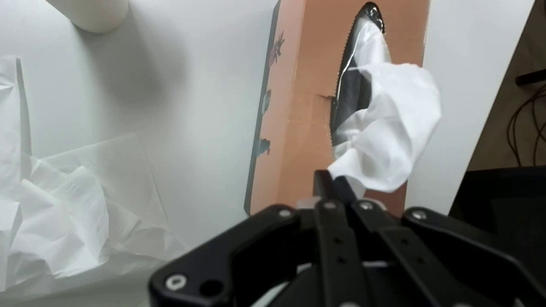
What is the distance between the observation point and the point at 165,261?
29.5 cm

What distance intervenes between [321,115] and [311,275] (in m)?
0.181

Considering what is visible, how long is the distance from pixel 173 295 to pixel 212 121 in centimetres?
29.2

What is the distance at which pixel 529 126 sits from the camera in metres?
1.459

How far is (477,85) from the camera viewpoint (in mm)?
458

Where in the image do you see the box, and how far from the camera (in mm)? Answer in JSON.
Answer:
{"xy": [315, 125], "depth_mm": 256}

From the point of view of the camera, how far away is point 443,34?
0.446 meters

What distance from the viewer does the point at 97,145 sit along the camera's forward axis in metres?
0.328

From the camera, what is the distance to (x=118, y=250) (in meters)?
0.270

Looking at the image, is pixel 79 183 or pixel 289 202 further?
pixel 79 183

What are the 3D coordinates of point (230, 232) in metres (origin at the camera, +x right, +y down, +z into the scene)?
(-0.014, 0.027, 0.108)

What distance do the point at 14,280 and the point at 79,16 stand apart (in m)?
0.232

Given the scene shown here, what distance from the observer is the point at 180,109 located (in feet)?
1.151

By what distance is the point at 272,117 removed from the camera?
296 mm

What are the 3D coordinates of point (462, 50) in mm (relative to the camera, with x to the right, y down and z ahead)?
(264, -143, 454)

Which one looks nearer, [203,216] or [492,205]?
[203,216]

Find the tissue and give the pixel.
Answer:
[393,125]

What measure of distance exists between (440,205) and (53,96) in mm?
477

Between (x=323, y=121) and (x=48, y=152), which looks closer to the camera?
(x=323, y=121)
